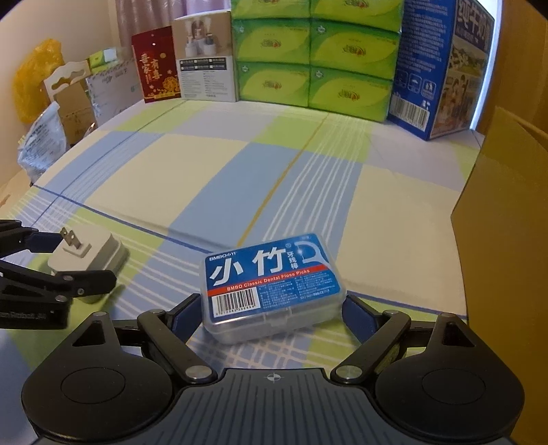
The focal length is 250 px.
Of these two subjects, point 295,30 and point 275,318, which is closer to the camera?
point 275,318

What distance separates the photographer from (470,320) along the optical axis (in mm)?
142

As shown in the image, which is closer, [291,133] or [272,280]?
[272,280]

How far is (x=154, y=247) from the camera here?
0.671 feet

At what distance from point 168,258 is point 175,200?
72 millimetres

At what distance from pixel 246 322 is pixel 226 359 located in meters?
0.045

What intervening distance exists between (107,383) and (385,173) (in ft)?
0.988

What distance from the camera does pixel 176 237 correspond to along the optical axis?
0.694 ft

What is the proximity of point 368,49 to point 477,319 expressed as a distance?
0.362m

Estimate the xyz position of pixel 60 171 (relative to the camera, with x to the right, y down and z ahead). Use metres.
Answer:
(-0.353, -0.109, 0.309)

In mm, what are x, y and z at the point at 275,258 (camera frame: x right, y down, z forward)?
(2, 12, 139)

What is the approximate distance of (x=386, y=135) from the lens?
0.337 m

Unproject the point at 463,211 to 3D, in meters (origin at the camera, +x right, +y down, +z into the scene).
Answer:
(0.177, -0.024, 0.188)

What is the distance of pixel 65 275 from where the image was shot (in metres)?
0.124

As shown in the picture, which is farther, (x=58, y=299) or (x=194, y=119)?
(x=194, y=119)

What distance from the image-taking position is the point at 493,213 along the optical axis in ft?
0.448

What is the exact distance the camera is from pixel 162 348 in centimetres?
6.7

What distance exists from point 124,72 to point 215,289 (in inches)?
51.11

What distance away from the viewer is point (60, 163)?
1.073 feet

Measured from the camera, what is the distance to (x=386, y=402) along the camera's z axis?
0.144 ft

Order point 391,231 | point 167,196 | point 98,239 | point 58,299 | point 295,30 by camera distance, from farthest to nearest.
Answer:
point 295,30, point 167,196, point 391,231, point 98,239, point 58,299

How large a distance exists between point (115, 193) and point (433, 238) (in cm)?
34.0

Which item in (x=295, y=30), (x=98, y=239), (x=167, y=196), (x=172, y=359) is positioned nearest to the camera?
(x=172, y=359)
